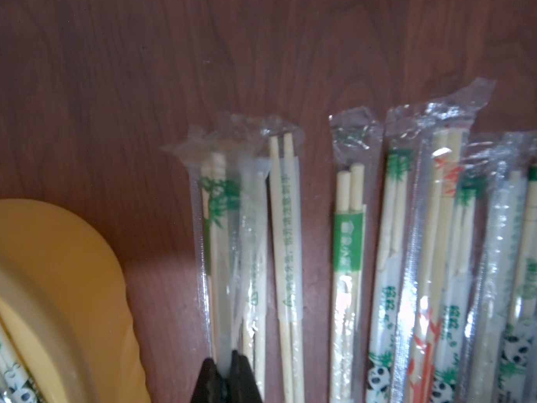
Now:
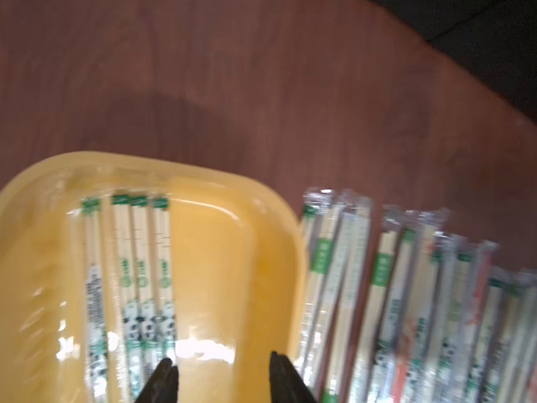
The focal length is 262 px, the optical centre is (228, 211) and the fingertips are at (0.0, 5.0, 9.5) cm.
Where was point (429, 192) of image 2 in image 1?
[438, 56]
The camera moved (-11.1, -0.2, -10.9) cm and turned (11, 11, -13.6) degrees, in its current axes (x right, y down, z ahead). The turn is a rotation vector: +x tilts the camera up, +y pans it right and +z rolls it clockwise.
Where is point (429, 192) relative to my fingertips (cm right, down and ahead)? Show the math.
Same point in image 1: (438, 56)
Lens distortion: small
With the camera's turn undone = (438, 56) rotated by (-11, -11, 13.6) degrees = (374, 168)
Parallax in x = 374 - 429 = -55 px
Pixels from centre = 374 - 228 = 146 px
Depth = (focal length * move right - pixels from centre * move ahead) / parallax = (262 * (-11.1) - 146 * (-10.9)) / (-55) = (-2908.2 - (-1591.4)) / (-55) = -1316.8 / (-55) = 23.9 cm
Right of the camera: about 18.5 cm
Down from the camera: about -1.6 cm
From the fingertips = (right, down, depth) - fingertips = (18.5, -1.6, 23.9) - (0.0, 5.0, 9.5) = (18.5, -6.6, 14.4) cm
Would closing now pinch that exact spot? no
